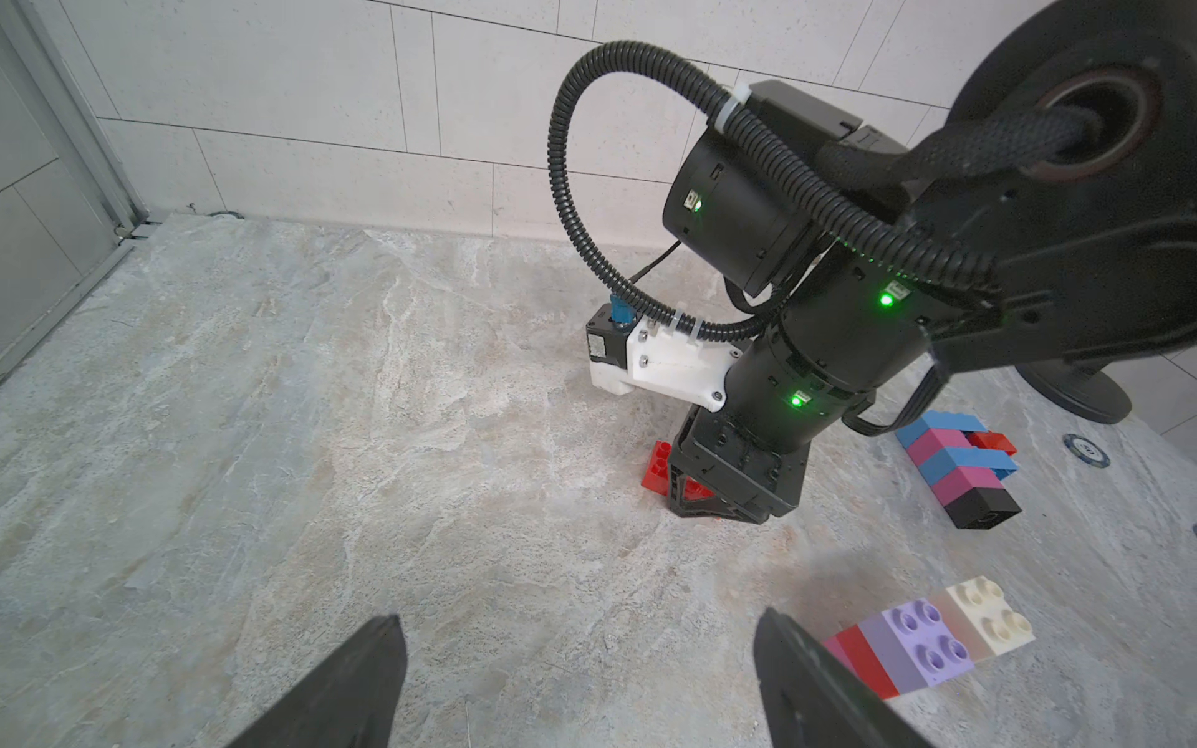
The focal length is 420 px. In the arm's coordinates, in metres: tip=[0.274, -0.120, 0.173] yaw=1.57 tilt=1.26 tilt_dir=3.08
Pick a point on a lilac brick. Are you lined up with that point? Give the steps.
Lilac brick: at (920, 652)
Spot straight below the gripper: (526, 739)
Gap right in the picture ≈ 0.181 m
Gap up in the picture ≈ 0.026 m
Picture right, in the arm's axes = (cos(yaw), sin(yaw)) = (cos(1.57), sin(1.57)) = (0.001, 1.000)
Picture up, in the arm's axes = (-sin(yaw), cos(yaw)) = (-1.000, 0.001)
Move = gap right * picture right + gap up * picture up = 0.181 * (0.001, 1.000) + 0.026 * (-1.000, 0.001) = (-0.026, 0.181) m
New position = tip + move = (0.274, -0.120) + (-0.026, 0.181) = (0.248, 0.061) m
Length of the move = sqrt((-0.026)^2 + 0.181^2) = 0.183 m
Lined up (within 0.02 m)? 0.183 >= 0.02, so no
